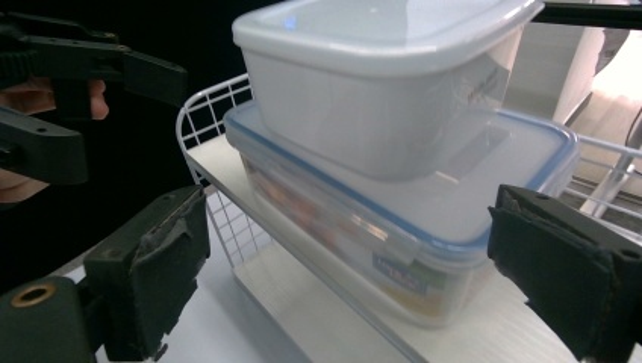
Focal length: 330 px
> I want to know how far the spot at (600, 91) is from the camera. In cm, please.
201.6 cm
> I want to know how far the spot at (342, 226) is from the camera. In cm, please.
17.2 cm
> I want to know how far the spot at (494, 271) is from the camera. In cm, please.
18.7 cm
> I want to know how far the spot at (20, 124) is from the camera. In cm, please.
11.6 cm
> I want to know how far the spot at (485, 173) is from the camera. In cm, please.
15.6 cm
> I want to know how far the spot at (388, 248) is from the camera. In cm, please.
14.3 cm
